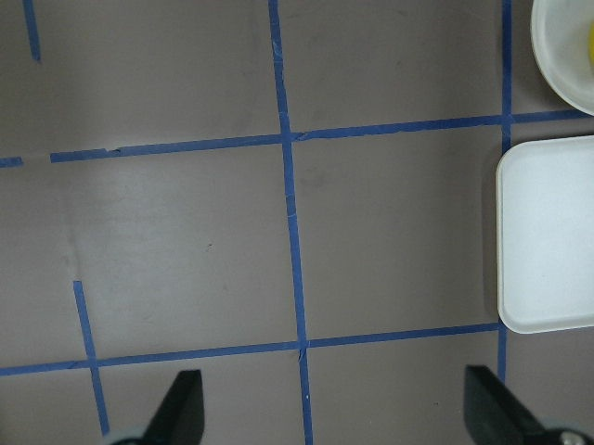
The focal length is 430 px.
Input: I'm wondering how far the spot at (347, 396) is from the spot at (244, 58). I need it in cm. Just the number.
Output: 40.3
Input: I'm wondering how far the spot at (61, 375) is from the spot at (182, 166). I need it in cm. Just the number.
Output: 28.9
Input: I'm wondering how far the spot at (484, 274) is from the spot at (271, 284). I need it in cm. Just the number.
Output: 24.4
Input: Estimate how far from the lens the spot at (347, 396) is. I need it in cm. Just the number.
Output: 52.2
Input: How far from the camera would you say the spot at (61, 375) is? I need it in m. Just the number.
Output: 0.506
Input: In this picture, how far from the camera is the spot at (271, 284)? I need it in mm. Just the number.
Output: 491
